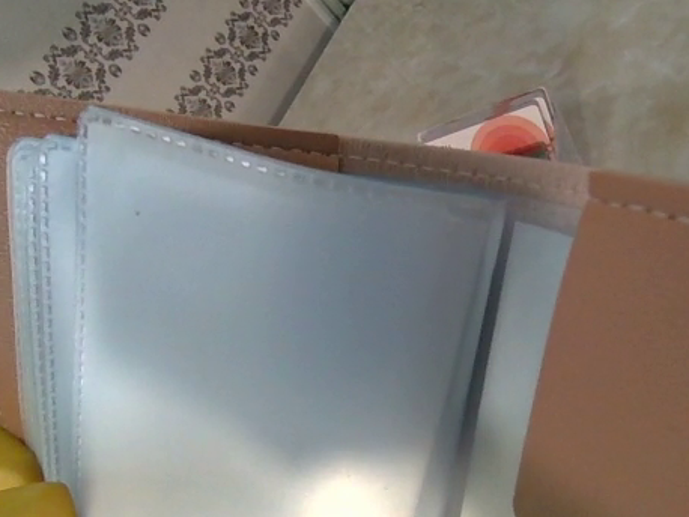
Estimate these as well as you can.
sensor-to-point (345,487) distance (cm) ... 7.8
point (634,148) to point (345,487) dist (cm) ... 37.5
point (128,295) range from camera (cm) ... 8.4
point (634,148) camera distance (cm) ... 38.4
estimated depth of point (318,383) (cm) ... 7.6
